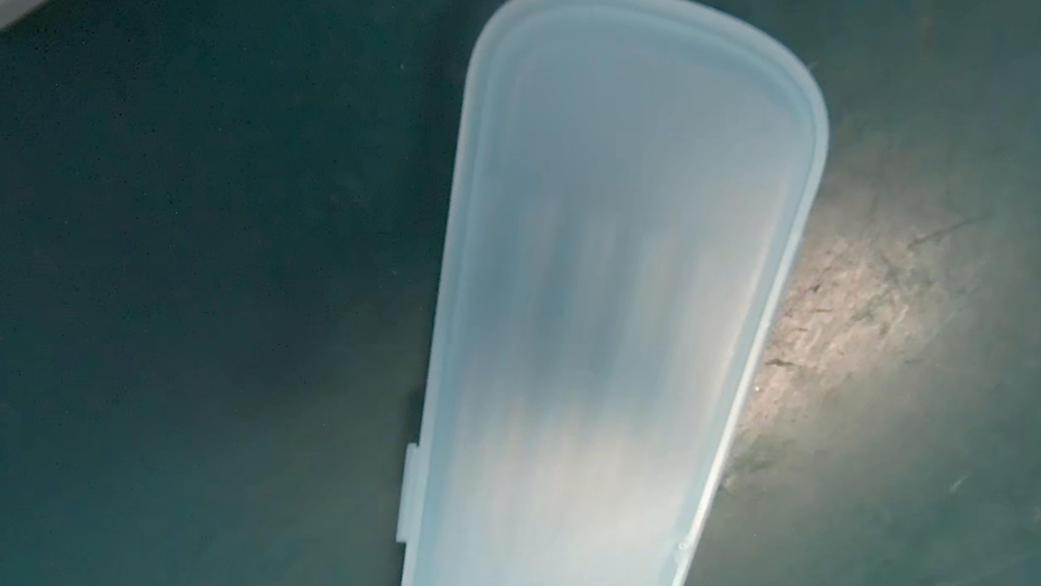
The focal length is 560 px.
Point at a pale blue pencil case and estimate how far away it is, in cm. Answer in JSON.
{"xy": [602, 399], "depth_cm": 13.7}
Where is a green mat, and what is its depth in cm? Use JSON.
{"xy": [54, 358], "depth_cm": 13.2}
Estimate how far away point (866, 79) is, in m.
0.123
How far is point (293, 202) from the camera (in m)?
0.123
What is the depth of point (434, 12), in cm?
11.1
